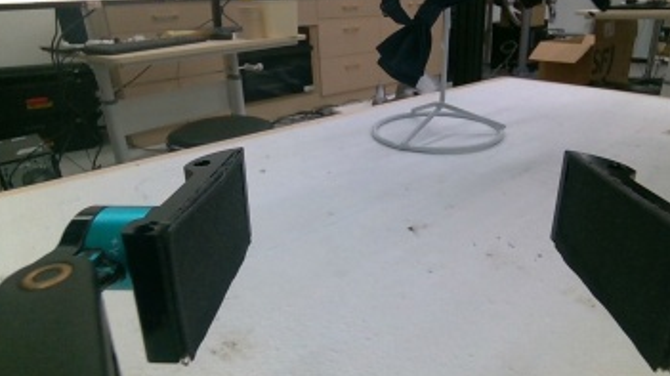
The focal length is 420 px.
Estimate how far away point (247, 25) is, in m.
1.591
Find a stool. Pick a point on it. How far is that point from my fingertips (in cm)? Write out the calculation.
Where the fingertips would meet: pixel (398, 177), depth ~ 11.2 cm
Stool: pixel (199, 132), depth ~ 119.9 cm
Ahead = object depth - fingertip depth = 119.9 - 11.2 = 108.7 cm
Right of the fingertips ~ -47.4 cm
Down from the fingertips ~ -6.5 cm
Distance = sqrt(ahead**2 + right**2 + down**2) = sqrt(108.7**2 + (-47.4)**2 + (-6.5)**2) = 118.8 cm
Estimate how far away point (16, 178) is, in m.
1.281
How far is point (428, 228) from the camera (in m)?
0.254
